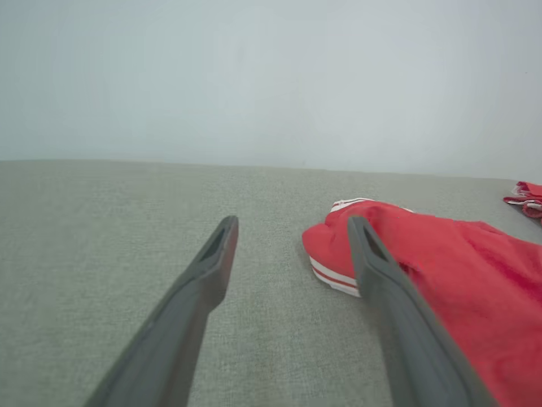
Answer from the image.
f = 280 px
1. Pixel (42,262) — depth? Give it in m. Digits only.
0.213
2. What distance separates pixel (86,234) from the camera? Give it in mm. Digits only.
240
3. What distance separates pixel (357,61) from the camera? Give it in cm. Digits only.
47.0
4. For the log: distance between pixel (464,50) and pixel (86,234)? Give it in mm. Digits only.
663
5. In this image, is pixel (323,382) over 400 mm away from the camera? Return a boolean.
false
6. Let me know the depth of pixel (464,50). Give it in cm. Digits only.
48.5
